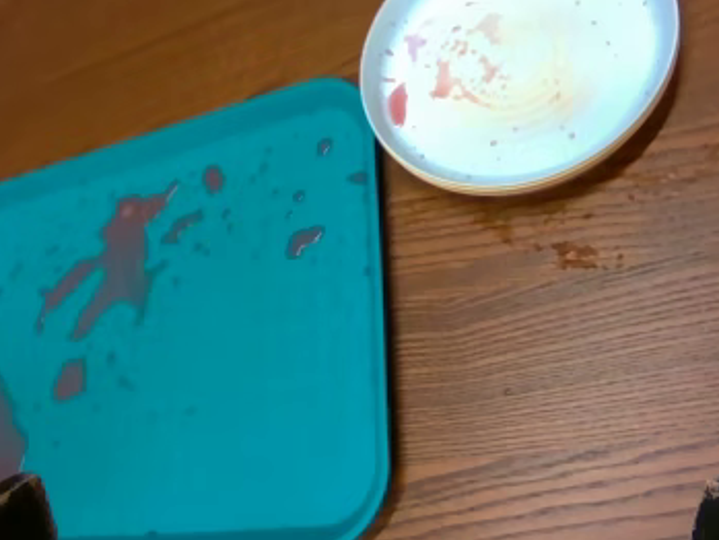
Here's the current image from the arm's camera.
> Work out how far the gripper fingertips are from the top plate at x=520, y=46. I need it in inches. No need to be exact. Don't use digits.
fourteen inches
